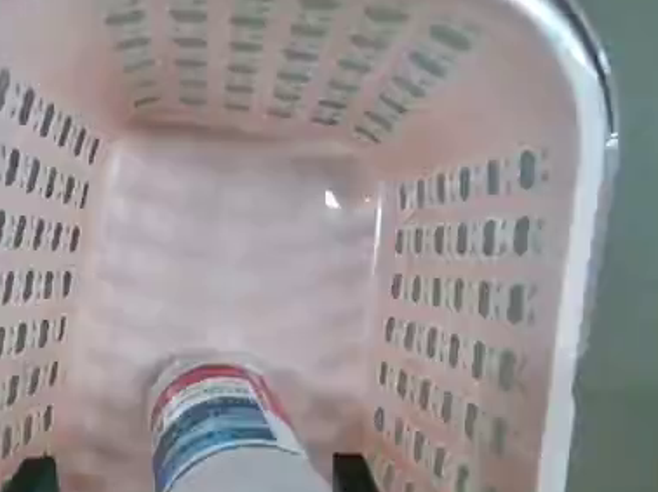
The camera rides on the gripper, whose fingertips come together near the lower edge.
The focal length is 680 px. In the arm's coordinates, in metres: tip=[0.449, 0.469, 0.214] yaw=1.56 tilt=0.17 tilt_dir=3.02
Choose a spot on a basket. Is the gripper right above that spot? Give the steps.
Basket: pixel (291, 127)
Going straight down, the gripper lands at: (212, 387)
Error right in the image ≈ 0.039 m
Error up in the image ≈ 0.120 m
Image right, in the arm's axes = (cos(yaw), sin(yaw)) = (cos(1.56), sin(1.56)) = (0.011, 1.000)
Image up, in the arm's axes = (-sin(yaw), cos(yaw)) = (-1.000, 0.011)
Move = error right · image right + error up · image up = 0.039 · (0.011, 1.000) + 0.120 · (-1.000, 0.011) = (-0.120, 0.040) m
New position = tip + move = (0.449, 0.469) + (-0.120, 0.040) = (0.329, 0.509) m
Length of the move = √((-0.120)² + 0.040²) = 0.126 m
Lined up (within 0.02 m)? 0.126 ≥ 0.02, so no
